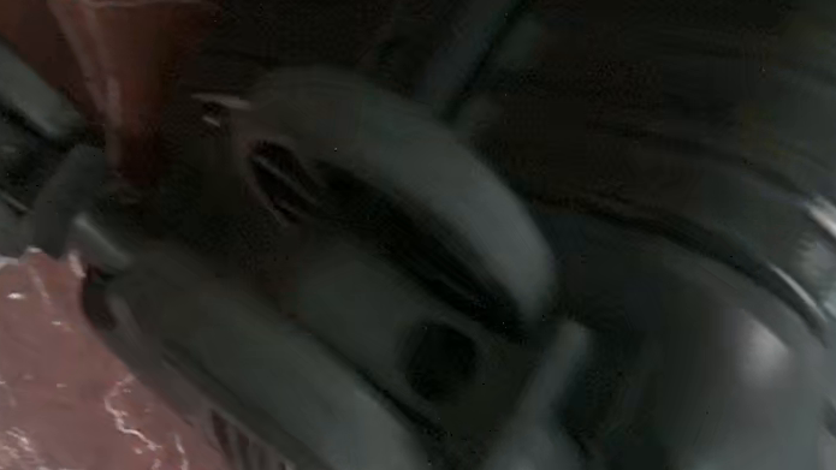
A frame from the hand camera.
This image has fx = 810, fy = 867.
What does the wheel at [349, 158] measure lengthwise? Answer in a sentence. The maximum extent of the wheel at [349, 158] is roughly 48mm.
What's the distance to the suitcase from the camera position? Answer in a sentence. The distance from the camera to the suitcase comes out to 149mm.
